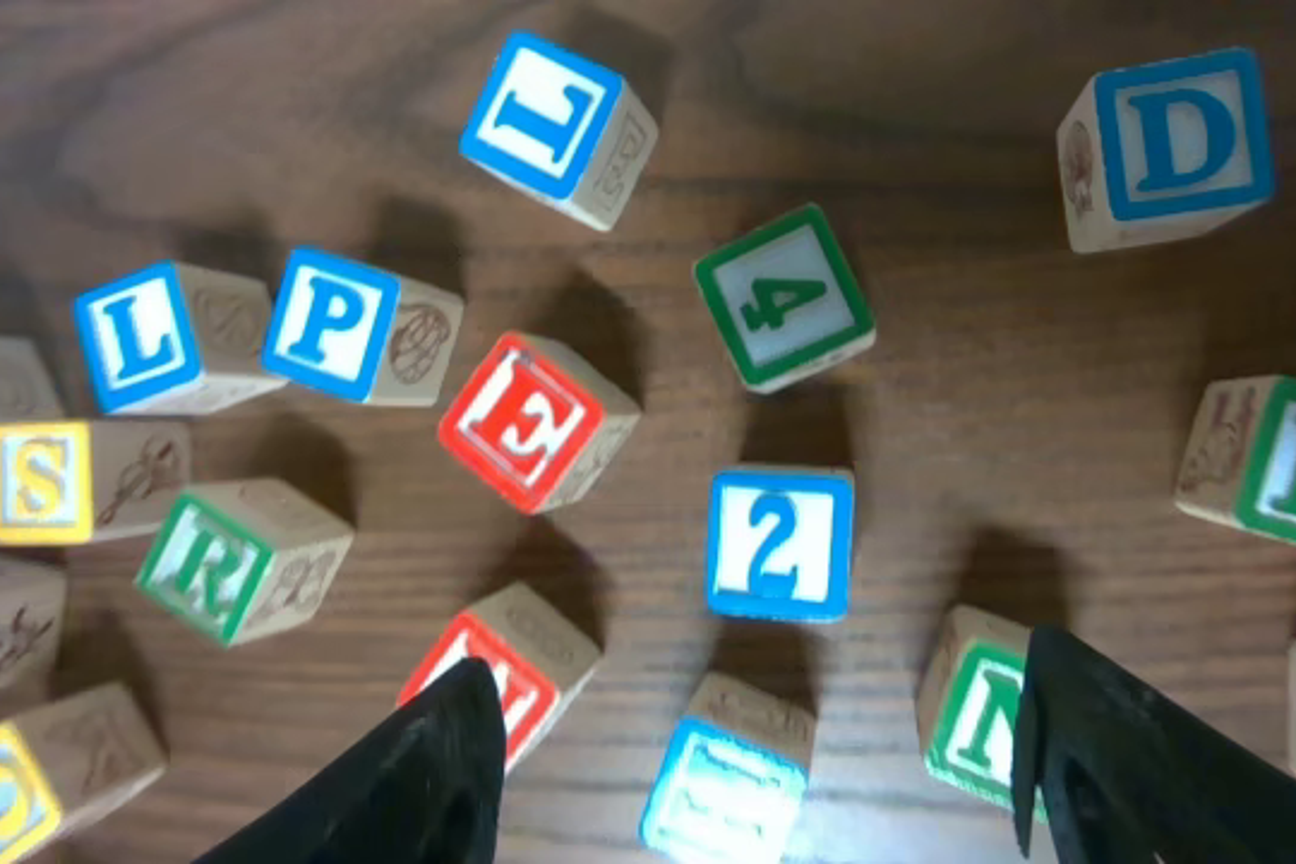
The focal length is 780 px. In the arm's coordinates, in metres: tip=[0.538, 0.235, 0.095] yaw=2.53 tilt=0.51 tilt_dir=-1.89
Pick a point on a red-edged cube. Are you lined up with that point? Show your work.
Red-edged cube: at (541, 418)
Where the gripper would land: (792, 614)
Offset right in the image: about -0.054 m
Offset up in the image: about 0.040 m
Image right, in the arm's axes = (cos(yaw), sin(yaw)) = (cos(2.53), sin(2.53)) = (-0.819, 0.574)
Image up, in the arm's axes = (-sin(yaw), cos(yaw)) = (-0.574, -0.819)
Move = offset right * image right + offset up * image up = -0.054 * (-0.819, 0.574) + 0.040 * (-0.574, -0.819) = (0.021, -0.064) m
Goal = tip + move = (0.538, 0.235) + (0.021, -0.064) = (0.559, 0.171) m
Distance to move = sqrt(0.021^2 + (-0.064)^2) = 0.067 m
Lined up (within 0.02 m)? 0.067 >= 0.02, so no
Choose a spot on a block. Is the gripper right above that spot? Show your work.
Block: at (562, 123)
Where the gripper would land: (792, 614)
Offset right in the image: about -0.049 m
Offset up in the image: about 0.105 m
Image right, in the arm's axes = (cos(yaw), sin(yaw)) = (cos(2.53), sin(2.53)) = (-0.819, 0.574)
Image up, in the arm's axes = (-sin(yaw), cos(yaw)) = (-0.574, -0.819)
Move = offset right * image right + offset up * image up = -0.049 * (-0.819, 0.574) + 0.105 * (-0.574, -0.819) = (-0.020, -0.114) m
Goal = tip + move = (0.538, 0.235) + (-0.020, -0.114) = (0.518, 0.121) m
Distance to move = sqrt((-0.020)^2 + (-0.114)^2) = 0.116 m
Lined up (within 0.02 m)? 0.116 >= 0.02, so no
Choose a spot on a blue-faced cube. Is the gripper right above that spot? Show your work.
Blue-faced cube: at (781, 507)
Where the gripper would land: (792, 614)
Offset right in the image: about -0.002 m
Offset up in the image: about 0.022 m
Image right, in the arm's axes = (cos(yaw), sin(yaw)) = (cos(2.53), sin(2.53)) = (-0.819, 0.574)
Image up, in the arm's axes = (-sin(yaw), cos(yaw)) = (-0.574, -0.819)
Move = offset right * image right + offset up * image up = -0.002 * (-0.819, 0.574) + 0.022 * (-0.574, -0.819) = (-0.011, -0.019) m
Goal = tip + move = (0.538, 0.235) + (-0.011, -0.019) = (0.527, 0.216) m
Distance to move = sqrt((-0.011)^2 + (-0.019)^2) = 0.022 m
Lined up (within 0.02 m)? 0.022 >= 0.02, so no
